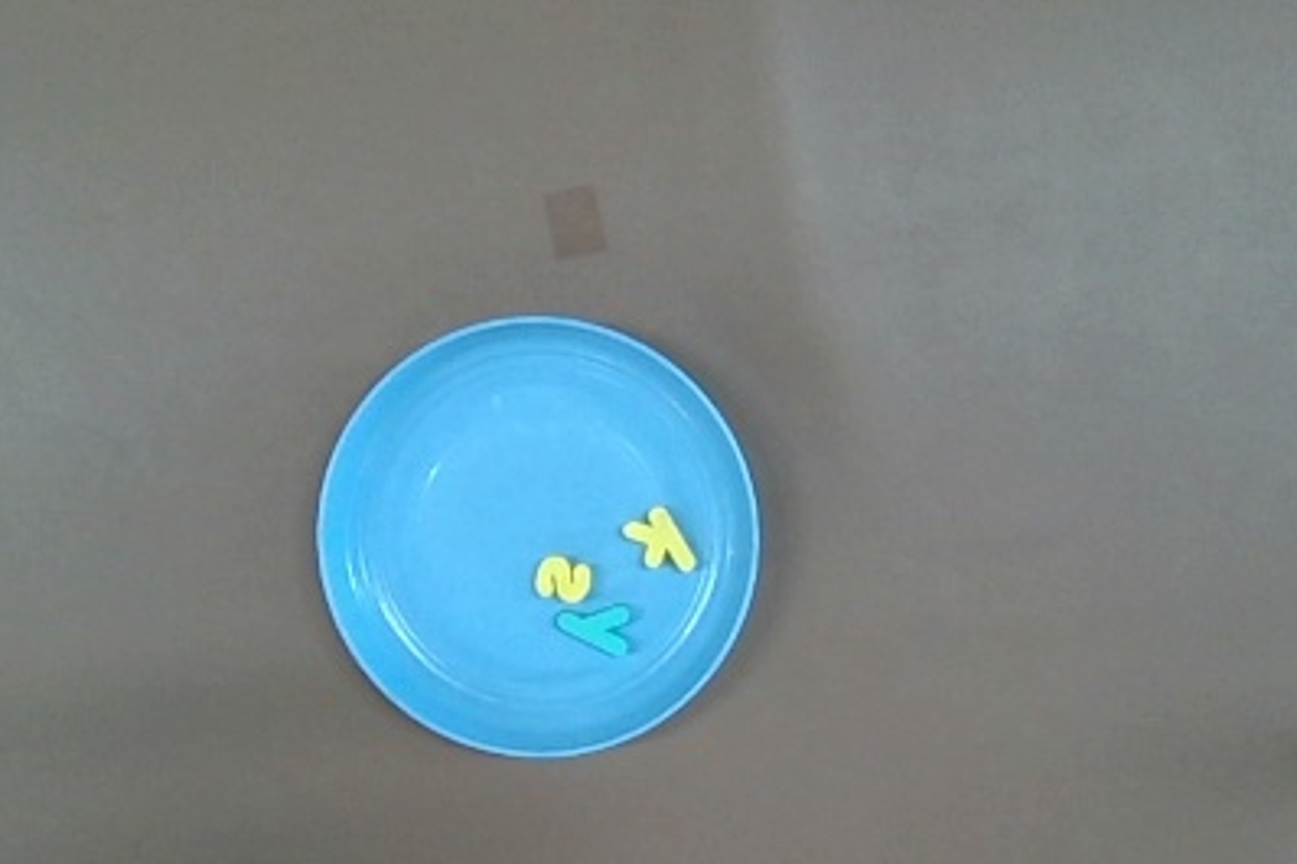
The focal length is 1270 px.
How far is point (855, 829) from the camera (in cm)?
60.0
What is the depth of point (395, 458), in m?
0.573
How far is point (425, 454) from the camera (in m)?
0.576
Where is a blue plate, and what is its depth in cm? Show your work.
Position in the image: (523, 438)
Edge pixels: (320, 536), (757, 536)
Apparent span = 757 - 320 = 437 px
Physical span ~ 19.6 cm
Depth = focal length * physical span / apparent span = 1270 * 19.6 / 437 = 57.0 cm
